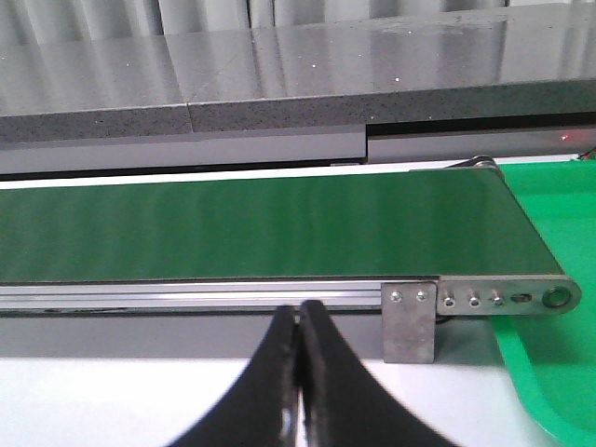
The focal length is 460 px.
- depth of pixel (437, 296): 0.283 m
- distance camera to pixel (289, 280): 0.295 m
- depth to pixel (167, 286): 0.304 m
- pixel (392, 157)/pixel (560, 323) closer to camera: pixel (560, 323)
- farther target (pixel (234, 232), pixel (502, 289)): pixel (234, 232)
- true distance pixel (392, 157) to pixel (502, 289): 0.348 m
